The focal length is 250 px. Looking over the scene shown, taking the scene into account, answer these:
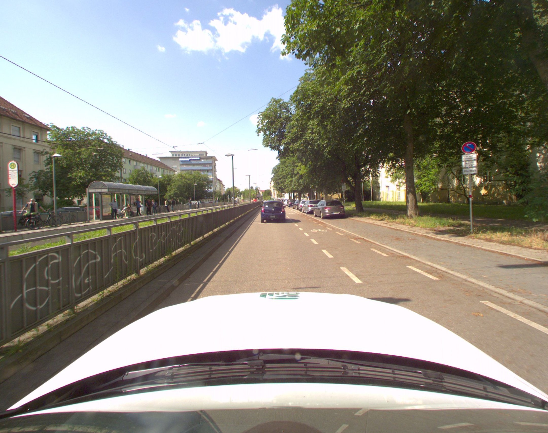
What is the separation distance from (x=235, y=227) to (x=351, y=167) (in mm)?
15090

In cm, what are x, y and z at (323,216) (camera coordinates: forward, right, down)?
(1871, 376, -4)

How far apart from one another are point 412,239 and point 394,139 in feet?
24.6

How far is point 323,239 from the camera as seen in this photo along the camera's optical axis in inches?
371

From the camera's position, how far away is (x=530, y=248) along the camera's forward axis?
6306mm

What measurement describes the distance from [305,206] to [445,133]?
12.7 metres

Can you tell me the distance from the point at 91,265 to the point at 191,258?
295 centimetres

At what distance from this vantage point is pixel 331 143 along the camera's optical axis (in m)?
14.6

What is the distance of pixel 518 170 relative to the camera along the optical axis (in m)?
7.03

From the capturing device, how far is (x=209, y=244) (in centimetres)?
816

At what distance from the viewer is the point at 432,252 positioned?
6.68 m

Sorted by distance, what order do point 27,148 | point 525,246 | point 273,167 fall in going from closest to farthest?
point 525,246 → point 27,148 → point 273,167

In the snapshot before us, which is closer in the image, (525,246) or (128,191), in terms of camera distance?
(525,246)

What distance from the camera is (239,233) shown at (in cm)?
1155

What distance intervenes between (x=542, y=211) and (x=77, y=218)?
79.7 feet

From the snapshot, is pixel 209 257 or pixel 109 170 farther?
pixel 109 170

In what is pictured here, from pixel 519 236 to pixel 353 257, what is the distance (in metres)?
5.34

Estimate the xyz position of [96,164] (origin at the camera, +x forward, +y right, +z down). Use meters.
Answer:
(34.87, -25.34, -7.37)

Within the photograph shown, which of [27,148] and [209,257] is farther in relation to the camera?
[27,148]

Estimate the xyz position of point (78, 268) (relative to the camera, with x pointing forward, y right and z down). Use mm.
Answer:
(3073, -2379, 615)

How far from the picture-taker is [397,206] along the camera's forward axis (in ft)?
87.5

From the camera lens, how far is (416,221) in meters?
12.5

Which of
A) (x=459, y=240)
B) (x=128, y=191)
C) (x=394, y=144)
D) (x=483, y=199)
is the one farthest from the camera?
(x=483, y=199)
